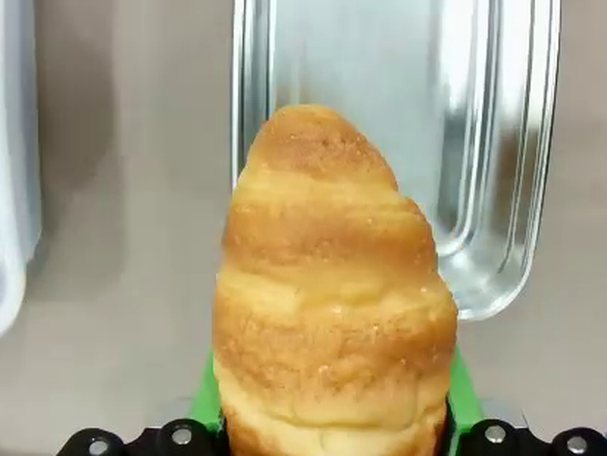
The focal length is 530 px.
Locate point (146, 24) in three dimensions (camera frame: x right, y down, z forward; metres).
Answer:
(-0.075, -0.094, 0.230)

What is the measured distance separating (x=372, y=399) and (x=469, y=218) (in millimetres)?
179

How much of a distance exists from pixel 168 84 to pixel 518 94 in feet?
0.52

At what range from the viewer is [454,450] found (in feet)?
0.33

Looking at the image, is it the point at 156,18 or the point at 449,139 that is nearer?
the point at 156,18

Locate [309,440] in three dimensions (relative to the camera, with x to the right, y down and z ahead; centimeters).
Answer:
(0.1, 4.1, 9.6)

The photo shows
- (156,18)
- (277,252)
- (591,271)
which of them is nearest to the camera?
(277,252)

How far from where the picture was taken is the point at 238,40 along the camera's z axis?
0.600ft

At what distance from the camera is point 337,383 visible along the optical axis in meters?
0.09

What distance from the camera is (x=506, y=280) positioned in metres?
0.22

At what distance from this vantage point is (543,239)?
0.28 m

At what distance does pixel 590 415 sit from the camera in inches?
12.61

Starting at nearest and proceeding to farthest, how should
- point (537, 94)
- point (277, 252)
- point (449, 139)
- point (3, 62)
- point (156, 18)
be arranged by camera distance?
point (277, 252) → point (3, 62) → point (537, 94) → point (156, 18) → point (449, 139)

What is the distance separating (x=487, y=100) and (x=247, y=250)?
0.18 m

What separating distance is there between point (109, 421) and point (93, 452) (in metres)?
0.23

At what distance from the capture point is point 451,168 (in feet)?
0.84

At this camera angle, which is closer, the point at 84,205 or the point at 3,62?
the point at 3,62

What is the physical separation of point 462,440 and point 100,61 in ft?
0.73

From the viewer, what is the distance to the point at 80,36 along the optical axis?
229 mm

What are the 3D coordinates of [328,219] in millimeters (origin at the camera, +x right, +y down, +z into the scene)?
(5, -2, 100)

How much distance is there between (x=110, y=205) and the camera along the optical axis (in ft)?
0.84

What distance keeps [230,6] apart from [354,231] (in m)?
0.17

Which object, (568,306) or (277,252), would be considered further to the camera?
(568,306)
